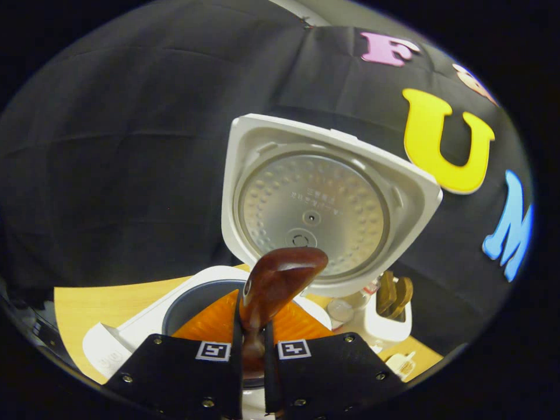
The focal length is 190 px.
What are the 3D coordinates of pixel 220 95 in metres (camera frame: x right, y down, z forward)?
(-0.215, -0.530, 0.595)

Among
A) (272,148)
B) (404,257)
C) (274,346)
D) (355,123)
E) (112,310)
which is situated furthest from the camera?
(355,123)

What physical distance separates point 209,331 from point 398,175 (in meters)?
0.188

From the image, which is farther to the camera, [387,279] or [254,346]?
[387,279]

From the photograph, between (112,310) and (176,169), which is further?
(176,169)

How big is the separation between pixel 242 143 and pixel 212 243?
81.9cm

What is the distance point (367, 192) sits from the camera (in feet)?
0.512

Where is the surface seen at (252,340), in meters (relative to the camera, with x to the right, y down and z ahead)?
(-0.011, 0.081, 0.078)

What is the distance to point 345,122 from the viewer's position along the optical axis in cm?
55.1

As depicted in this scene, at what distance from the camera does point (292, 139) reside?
6.07 inches

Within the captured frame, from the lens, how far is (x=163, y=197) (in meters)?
0.764

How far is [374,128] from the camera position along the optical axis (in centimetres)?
51.8

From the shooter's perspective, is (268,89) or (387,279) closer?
(387,279)

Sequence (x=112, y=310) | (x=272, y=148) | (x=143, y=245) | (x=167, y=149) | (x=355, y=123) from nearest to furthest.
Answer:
(x=272, y=148), (x=112, y=310), (x=355, y=123), (x=167, y=149), (x=143, y=245)

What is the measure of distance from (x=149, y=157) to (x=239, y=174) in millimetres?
763

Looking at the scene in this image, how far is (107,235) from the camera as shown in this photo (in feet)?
2.146

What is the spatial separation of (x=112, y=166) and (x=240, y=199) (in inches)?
31.98

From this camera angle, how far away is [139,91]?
0.470 m

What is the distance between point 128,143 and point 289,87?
0.736 m

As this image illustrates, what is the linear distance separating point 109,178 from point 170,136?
0.367 meters

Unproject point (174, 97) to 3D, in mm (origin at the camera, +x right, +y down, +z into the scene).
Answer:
(-433, -573, 577)

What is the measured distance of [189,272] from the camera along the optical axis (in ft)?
3.182

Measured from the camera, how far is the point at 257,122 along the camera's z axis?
5.80 inches
